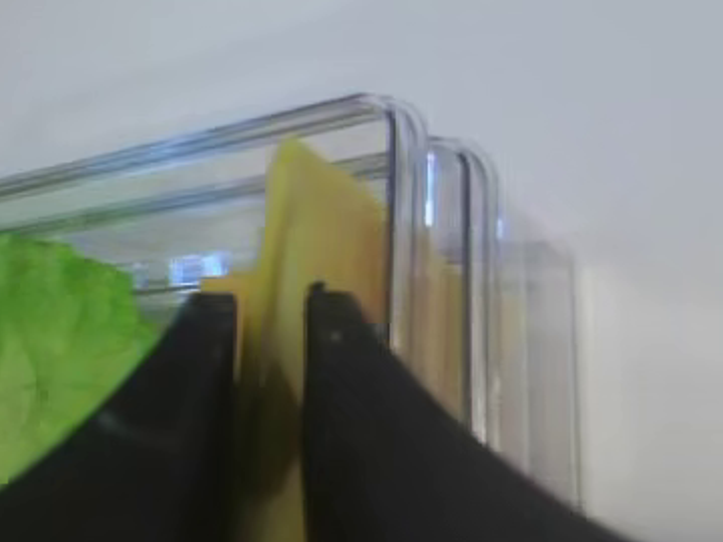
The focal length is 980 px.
What's the range from the camera to the point at <282, 460>?
Answer: Roughly 119 millimetres.
Depth-wise, the point at <256, 522> or the point at <677, 402>: which comes first?
Answer: The point at <256, 522>.
For this image, determine the depth of the point at <354, 157>.
Answer: Roughly 173 millimetres.
Taking depth into account, what's the distance between the point at <677, 402> and the point at <587, 396>?
Answer: Roughly 18 millimetres.
